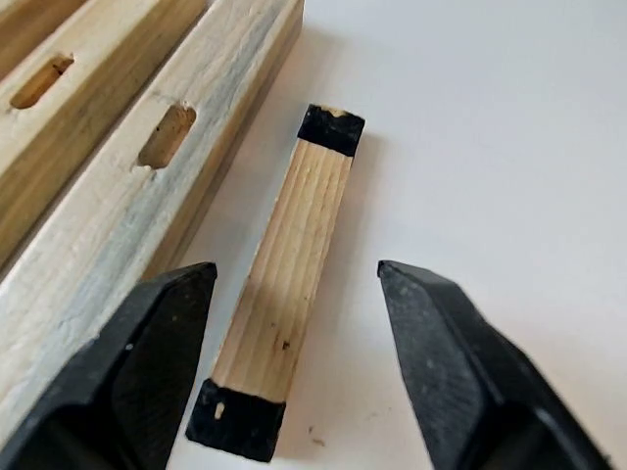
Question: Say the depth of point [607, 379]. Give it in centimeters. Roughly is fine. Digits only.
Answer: 12

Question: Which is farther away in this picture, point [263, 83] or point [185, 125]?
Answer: point [263, 83]

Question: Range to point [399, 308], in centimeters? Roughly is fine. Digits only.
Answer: 9

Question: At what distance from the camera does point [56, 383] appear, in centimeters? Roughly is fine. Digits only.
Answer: 5

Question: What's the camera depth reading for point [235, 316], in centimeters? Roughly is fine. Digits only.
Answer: 10

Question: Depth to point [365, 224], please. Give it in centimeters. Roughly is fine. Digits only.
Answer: 13

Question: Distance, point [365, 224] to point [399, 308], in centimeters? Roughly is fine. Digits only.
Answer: 6

